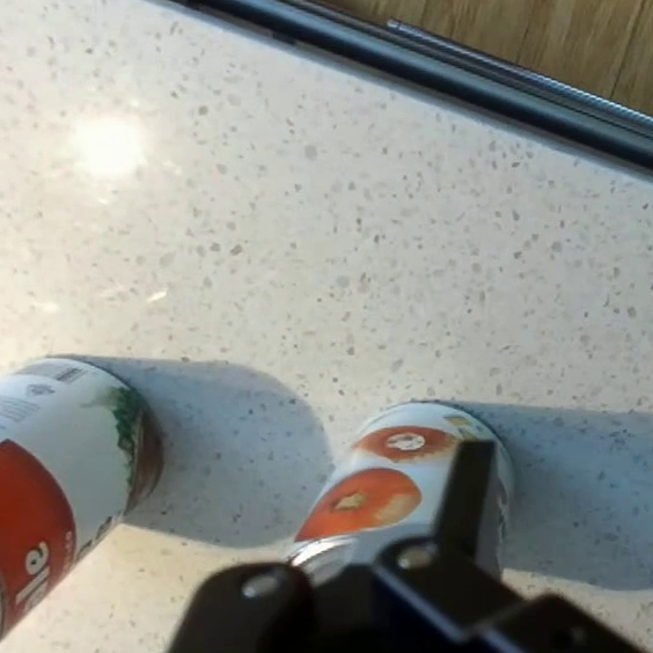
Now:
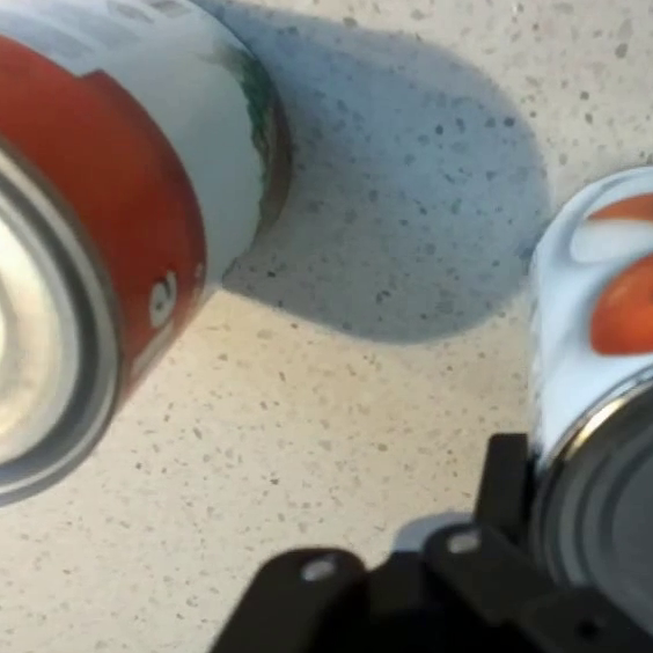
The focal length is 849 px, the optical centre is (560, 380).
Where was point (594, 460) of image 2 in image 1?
hidden
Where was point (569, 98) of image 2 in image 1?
[326, 383]
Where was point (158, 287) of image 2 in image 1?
[32, 553]
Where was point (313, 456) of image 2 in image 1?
hidden
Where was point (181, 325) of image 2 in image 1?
[62, 567]
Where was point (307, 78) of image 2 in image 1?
[165, 393]
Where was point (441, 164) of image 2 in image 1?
[256, 432]
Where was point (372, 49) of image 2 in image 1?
[200, 372]
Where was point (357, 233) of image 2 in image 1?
[212, 480]
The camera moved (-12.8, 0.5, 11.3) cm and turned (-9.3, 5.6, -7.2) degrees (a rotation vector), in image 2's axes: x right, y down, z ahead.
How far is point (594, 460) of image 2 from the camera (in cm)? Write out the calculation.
Match in image 1: hidden, so can't triangulate
Estimated depth: about 14.1 cm
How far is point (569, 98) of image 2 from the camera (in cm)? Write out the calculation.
Match in image 1: (326, 383)
Lens distortion: small
Without the rotation = (326, 383) rotated by (9.3, -5.6, 7.2) degrees = (240, 206)
Disparity in x = 240 - 569 = -329 px
Pixels from centre = 240 - 560 = -320 px
Depth = (focal length * move right - pixels from centre * move ahead) / disparity = (849 * (-12.8) - (-320) * 11.3) / (-329) = (-10867.2 - (-3616)) / (-329) = -7251.2 / (-329) = 22.0 cm
